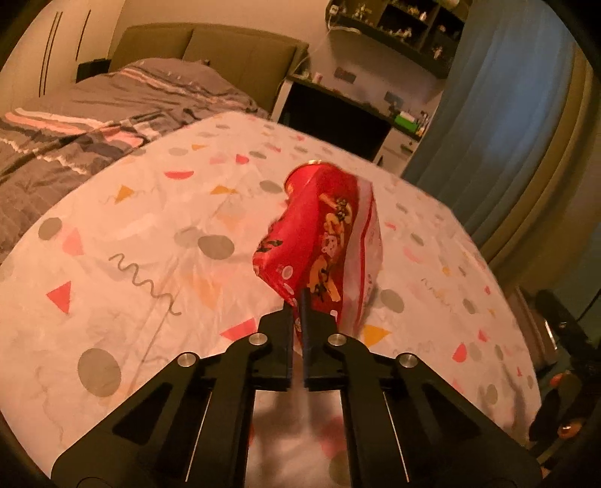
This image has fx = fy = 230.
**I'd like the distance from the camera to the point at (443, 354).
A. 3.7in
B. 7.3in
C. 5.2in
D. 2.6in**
B.

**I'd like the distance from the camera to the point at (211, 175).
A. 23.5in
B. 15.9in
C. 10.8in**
C.

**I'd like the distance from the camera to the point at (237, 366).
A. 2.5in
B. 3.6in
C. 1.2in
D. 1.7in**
A.

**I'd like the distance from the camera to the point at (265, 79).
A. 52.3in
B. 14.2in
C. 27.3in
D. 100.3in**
A.

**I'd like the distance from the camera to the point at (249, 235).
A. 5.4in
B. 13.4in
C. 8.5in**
C.

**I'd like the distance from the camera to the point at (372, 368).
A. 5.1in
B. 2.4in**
B.

